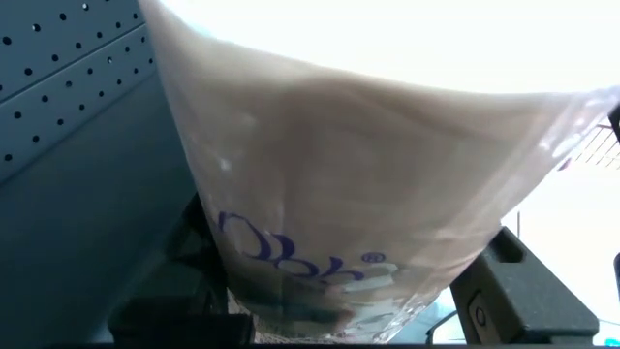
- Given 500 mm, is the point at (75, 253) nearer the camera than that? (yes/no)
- Yes.
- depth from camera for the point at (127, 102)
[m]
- 0.337 m.
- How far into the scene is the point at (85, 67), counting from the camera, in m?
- 0.305 m.
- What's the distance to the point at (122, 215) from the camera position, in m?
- 0.242 m.
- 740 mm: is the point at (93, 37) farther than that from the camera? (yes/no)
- No.
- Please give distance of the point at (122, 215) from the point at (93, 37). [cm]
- 19.2 cm.
